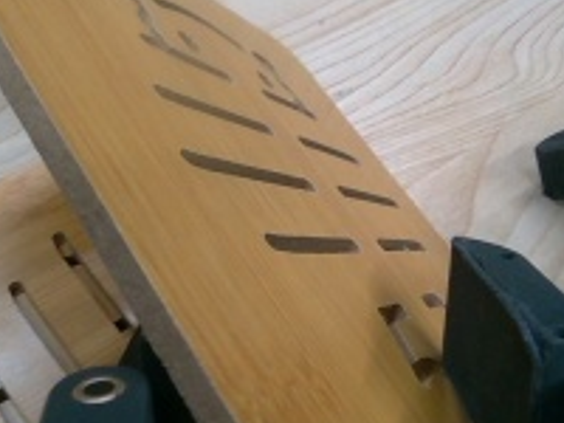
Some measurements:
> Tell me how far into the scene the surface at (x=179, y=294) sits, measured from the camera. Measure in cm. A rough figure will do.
7 cm.
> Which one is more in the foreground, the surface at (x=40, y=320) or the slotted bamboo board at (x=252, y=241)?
The slotted bamboo board at (x=252, y=241).
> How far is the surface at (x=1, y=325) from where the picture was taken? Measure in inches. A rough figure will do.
5 in.
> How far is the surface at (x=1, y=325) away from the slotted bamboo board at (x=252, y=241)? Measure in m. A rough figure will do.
0.08 m.
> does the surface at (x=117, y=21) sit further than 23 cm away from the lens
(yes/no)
No.
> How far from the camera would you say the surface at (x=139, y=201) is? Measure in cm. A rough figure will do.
7 cm.
